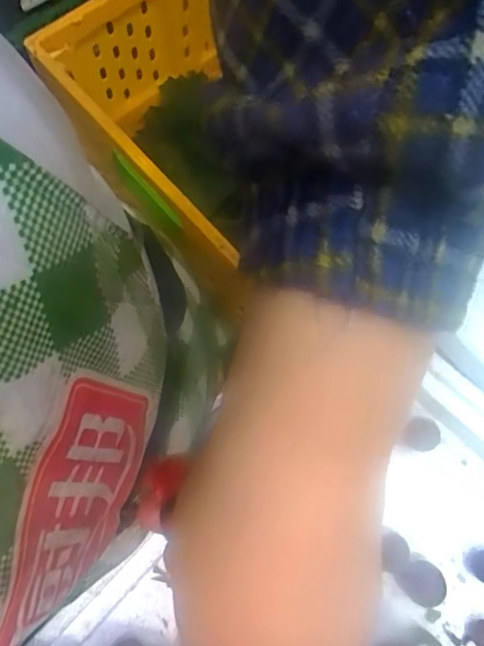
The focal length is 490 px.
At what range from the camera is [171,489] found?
180 millimetres

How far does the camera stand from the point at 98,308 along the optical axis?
0.599ft

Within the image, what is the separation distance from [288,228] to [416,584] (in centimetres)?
32.7

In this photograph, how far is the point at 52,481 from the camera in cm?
19.9

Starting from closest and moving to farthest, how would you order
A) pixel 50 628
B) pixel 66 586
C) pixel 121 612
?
1. pixel 66 586
2. pixel 50 628
3. pixel 121 612

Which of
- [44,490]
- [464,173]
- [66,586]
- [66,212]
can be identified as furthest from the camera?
[66,586]

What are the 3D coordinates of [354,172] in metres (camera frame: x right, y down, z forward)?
(0.020, -0.027, 0.089)

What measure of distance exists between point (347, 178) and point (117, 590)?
1.066ft

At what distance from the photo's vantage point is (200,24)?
619 mm

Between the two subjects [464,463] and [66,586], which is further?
[464,463]

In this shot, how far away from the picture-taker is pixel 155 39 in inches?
23.88

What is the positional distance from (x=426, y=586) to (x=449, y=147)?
0.342 metres

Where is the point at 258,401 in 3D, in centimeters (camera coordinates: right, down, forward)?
(0.4, 1.8, 11.0)

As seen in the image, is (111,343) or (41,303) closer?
(41,303)

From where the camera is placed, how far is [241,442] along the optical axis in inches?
4.56

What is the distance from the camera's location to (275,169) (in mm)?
100

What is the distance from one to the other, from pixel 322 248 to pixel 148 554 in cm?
29.9

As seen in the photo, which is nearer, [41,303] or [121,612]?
[41,303]

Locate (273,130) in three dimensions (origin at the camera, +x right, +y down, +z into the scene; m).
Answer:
(0.005, -0.033, 0.085)

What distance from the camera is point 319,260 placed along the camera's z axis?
9.7 centimetres

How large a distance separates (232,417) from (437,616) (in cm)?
32.2

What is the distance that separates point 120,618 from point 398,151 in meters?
0.372

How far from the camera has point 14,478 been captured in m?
0.178
